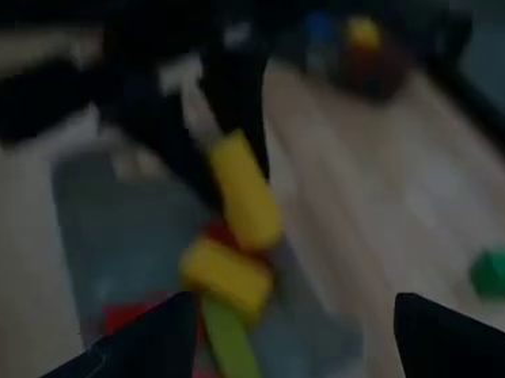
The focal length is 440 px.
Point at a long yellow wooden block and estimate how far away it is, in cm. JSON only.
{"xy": [219, 270], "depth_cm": 29.7}
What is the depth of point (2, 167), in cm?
37.1
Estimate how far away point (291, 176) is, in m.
0.414
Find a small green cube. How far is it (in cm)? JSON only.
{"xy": [500, 274], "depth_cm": 33.9}
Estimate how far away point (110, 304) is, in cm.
30.6
